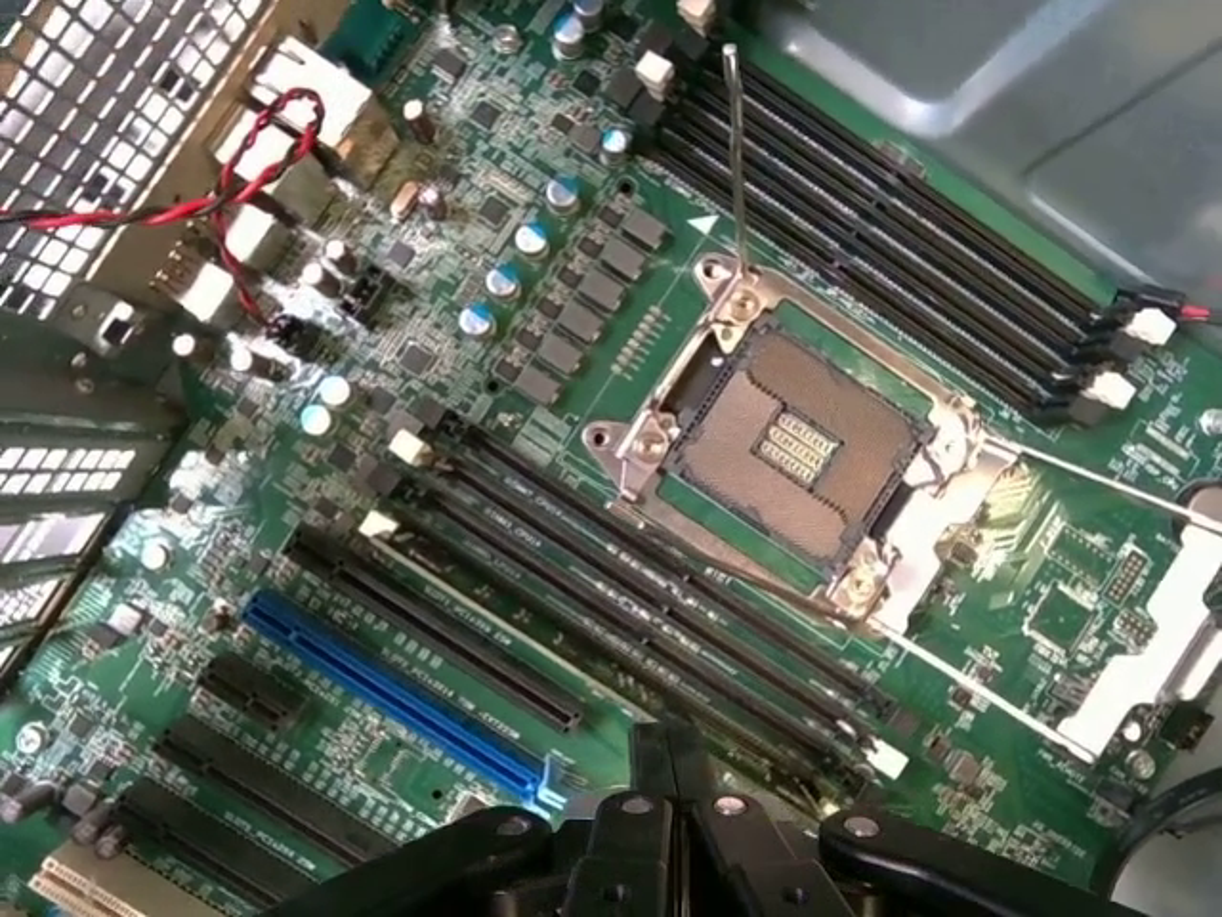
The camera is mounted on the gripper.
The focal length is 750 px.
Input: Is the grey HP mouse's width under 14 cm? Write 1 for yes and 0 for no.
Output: not in this picture
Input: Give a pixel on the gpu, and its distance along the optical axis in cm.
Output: not in this picture
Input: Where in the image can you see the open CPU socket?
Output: (802, 440)
